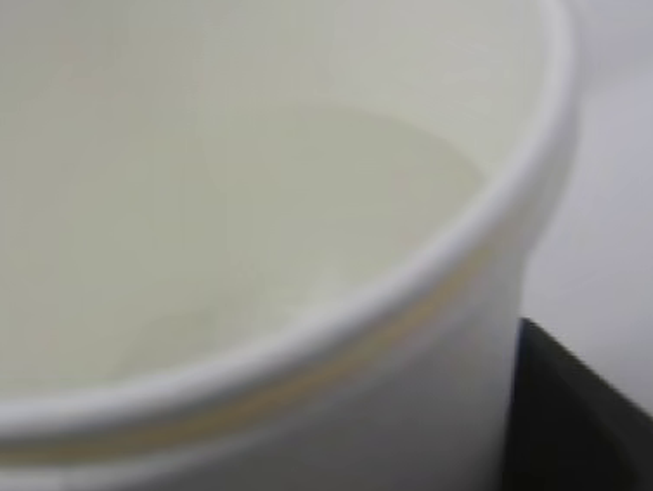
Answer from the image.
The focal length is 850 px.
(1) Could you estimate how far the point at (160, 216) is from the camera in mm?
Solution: I'd say 126 millimetres.
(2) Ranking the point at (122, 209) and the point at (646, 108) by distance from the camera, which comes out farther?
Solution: The point at (646, 108) is deeper.
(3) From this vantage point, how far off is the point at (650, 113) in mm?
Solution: Roughly 297 millimetres from the viewpoint.
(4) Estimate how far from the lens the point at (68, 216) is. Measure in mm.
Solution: Close to 117 millimetres.
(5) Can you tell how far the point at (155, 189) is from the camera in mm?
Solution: I'd say 124 millimetres.
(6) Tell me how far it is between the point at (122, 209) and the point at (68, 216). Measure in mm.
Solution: approx 8 millimetres
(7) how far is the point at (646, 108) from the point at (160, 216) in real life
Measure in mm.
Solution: About 225 millimetres, straight-line.
